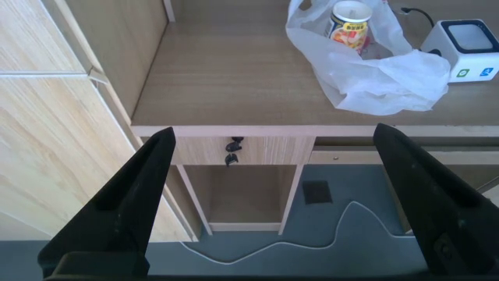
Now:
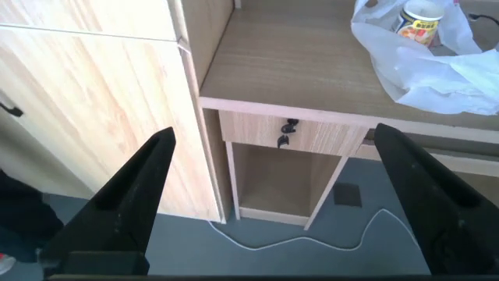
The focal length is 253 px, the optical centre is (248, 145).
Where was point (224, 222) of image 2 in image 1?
[195, 240]
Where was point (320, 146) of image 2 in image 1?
[272, 158]
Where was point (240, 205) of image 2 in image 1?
[209, 221]
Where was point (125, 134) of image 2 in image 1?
[61, 172]
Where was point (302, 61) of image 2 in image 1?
[240, 73]
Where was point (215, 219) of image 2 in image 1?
[185, 239]
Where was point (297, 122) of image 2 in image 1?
[242, 139]
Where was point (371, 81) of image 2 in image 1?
[312, 87]
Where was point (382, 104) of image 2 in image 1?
[324, 112]
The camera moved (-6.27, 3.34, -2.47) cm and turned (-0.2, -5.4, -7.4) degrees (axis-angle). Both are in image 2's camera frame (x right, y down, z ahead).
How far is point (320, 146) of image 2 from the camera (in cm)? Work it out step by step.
Same point in image 1: (272, 158)
Lens distortion: small
Corrected for the turn = (272, 158) rotated by (0.2, 5.4, 7.4) degrees = (294, 162)
Disparity in x = 294 − 320 = -26 px
Pixels from centre = 294 − 248 = 46 px
Depth = (focal length × move right − pixels from centre × move ahead) / disparity = (253 × (-6.27) − 46 × (-2.47)) / (-26) = (-1586.31 − (-113.62)) / (-26) = -1472.69 / (-26) = 56.6 cm
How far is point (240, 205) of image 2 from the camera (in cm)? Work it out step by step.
Same point in image 1: (209, 221)
Lens distortion: small
Corrected for the turn = (209, 221) rotated by (0.2, 5.4, 7.4) degrees = (224, 215)
Disparity in x = 224 − 240 = -16 px
Pixels from centre = 224 − 248 = -24 px
Depth = (focal length × move right − pixels from centre × move ahead) / disparity = (253 × (-6.27) − (-24) × (-2.47)) / (-16) = (-1586.31 − 59.28) / (-16) = -1645.59 / (-16) = 102.8 cm
